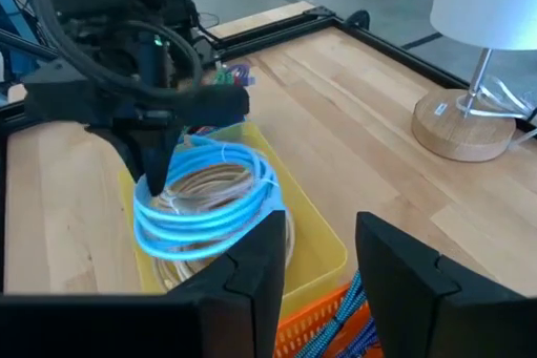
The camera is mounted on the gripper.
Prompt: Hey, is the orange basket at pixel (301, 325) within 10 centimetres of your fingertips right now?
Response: nope

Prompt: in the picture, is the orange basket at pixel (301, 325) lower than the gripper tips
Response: yep

